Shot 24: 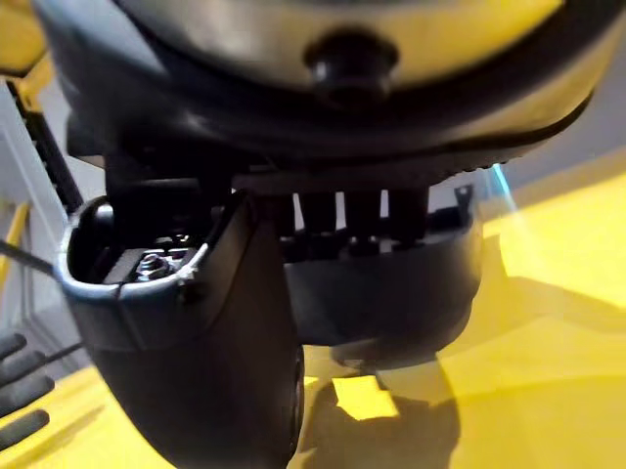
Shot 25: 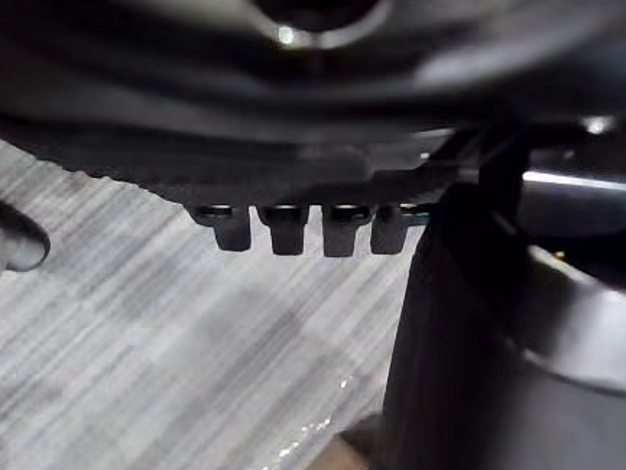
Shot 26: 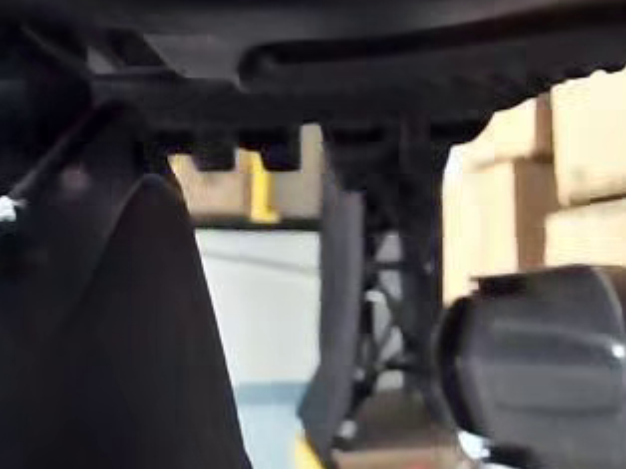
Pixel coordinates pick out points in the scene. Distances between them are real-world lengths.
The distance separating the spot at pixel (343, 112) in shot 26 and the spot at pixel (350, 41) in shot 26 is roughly 0.018 m.
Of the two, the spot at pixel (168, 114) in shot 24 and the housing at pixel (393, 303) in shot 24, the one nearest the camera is the spot at pixel (168, 114) in shot 24.
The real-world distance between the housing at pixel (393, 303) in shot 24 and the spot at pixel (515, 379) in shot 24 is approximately 0.052 m.
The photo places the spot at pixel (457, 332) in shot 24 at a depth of 0.103 m.
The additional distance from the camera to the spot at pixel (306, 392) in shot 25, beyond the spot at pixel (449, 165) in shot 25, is 0.622 m.
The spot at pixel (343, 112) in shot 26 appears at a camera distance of 0.082 m.
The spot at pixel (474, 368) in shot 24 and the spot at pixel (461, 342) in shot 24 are 0.009 m apart.
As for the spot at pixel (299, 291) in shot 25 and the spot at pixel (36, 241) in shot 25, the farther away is the spot at pixel (299, 291) in shot 25.
